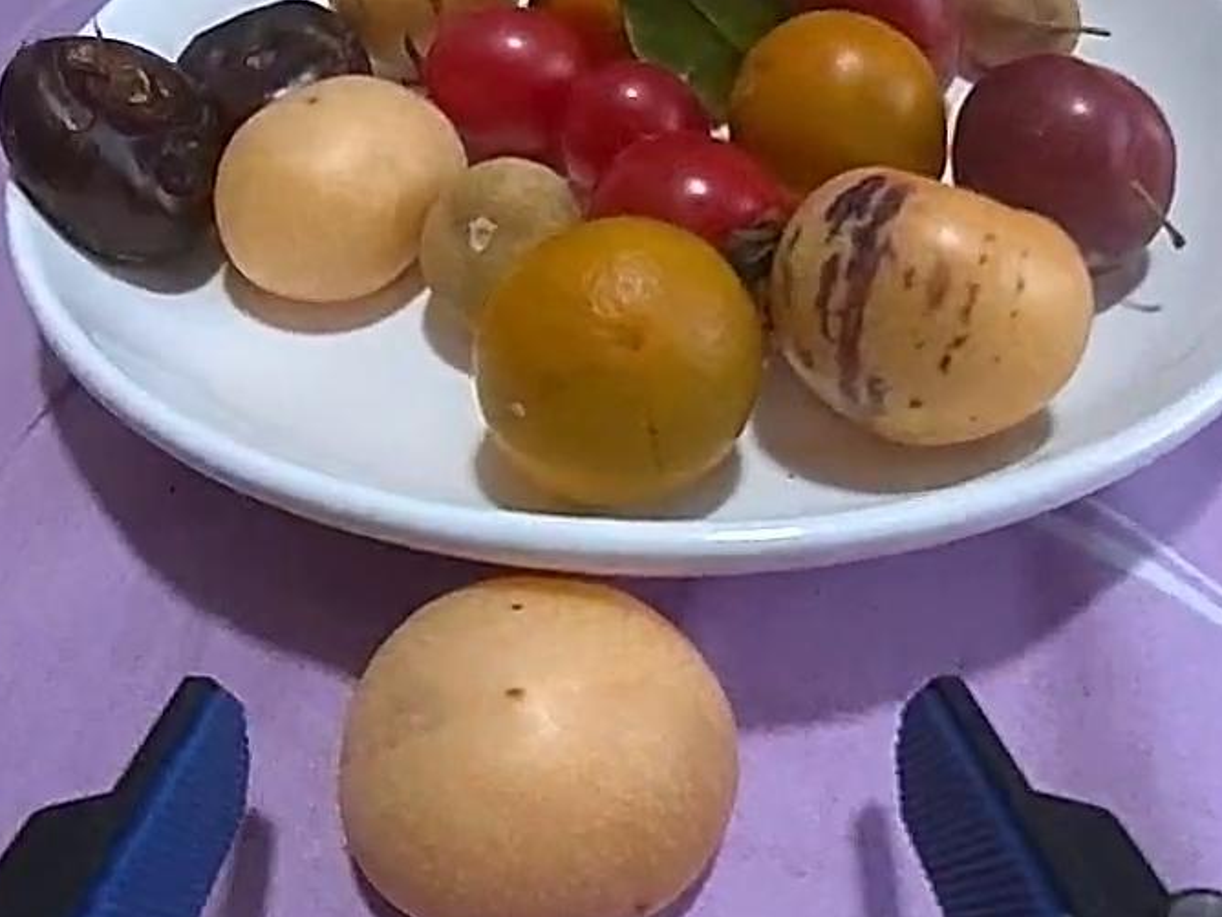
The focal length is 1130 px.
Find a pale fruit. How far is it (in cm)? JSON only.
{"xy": [542, 760], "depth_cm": 11.5}
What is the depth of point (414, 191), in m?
0.179
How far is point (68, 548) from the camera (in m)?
0.174
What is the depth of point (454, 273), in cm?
17.1
